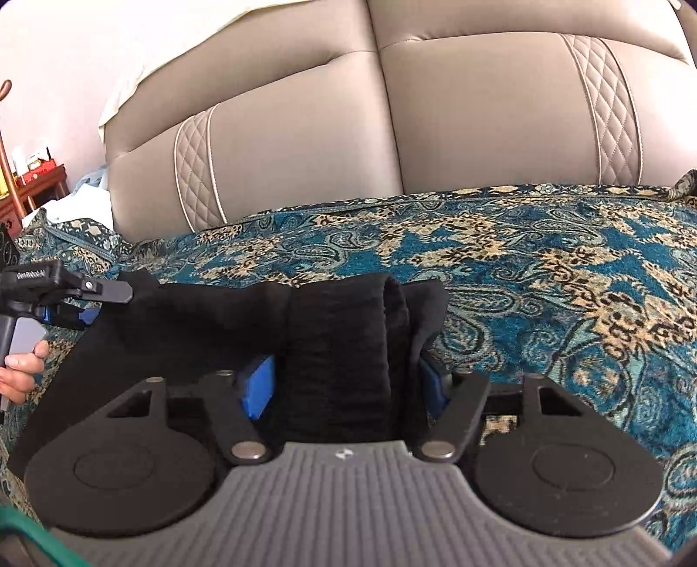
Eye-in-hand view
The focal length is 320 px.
By what amount is the point at (290, 110) deeper than the teal paisley bed cover at (566, 271)?
[a] 0.256 m
[b] 1.586 m
[c] 0.471 m
[d] 0.864 m
Answer: a
Is the point at (550, 395) farther from the camera than the point at (297, 87)?
[a] Yes
[b] No
Answer: b
Depth of the point at (231, 402) from the viewer?
[a] 0.074 m
[b] 0.111 m
Answer: a
Is the point at (431, 517) more remote from the camera than the point at (365, 41)?
[a] No
[b] Yes
Answer: a
Estimate depth: the point at (545, 140).
[a] 0.216 m
[b] 0.556 m
[c] 0.347 m
Answer: c
how far is it the point at (290, 110) to the point at (550, 395)
[a] 0.775 m
[b] 0.488 m
Answer: b
